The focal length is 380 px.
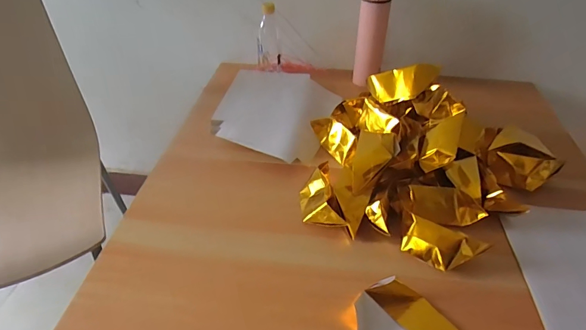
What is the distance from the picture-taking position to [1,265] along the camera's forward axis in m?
0.667

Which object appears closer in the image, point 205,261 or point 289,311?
point 289,311

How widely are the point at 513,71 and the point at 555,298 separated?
25.82 inches

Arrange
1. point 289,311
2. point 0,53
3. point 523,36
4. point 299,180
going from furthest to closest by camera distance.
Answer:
1. point 523,36
2. point 0,53
3. point 299,180
4. point 289,311

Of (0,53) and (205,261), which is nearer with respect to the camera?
(205,261)

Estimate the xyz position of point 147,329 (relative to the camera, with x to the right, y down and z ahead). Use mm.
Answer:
(-176, 198, 463)

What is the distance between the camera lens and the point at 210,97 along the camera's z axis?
807 mm

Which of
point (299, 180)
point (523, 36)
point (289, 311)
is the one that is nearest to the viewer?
point (289, 311)

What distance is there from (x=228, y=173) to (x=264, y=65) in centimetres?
33.5

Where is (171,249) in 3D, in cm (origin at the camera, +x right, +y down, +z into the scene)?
(-17.5, 12.2, 55.4)

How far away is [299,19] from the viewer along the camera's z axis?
0.876 m

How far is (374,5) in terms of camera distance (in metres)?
0.764

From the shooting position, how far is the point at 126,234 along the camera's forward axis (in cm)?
55.6

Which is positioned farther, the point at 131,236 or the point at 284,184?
the point at 284,184

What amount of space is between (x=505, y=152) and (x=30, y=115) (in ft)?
3.094

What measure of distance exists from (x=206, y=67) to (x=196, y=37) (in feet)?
0.236

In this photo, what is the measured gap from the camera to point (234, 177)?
0.656 meters

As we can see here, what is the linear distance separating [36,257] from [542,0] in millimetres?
1127

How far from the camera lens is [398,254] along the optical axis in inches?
21.03

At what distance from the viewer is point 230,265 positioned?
537 mm

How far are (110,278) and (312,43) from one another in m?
0.655

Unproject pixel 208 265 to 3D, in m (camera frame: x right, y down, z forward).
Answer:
(-0.119, 0.141, 0.538)

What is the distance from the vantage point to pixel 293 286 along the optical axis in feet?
1.666
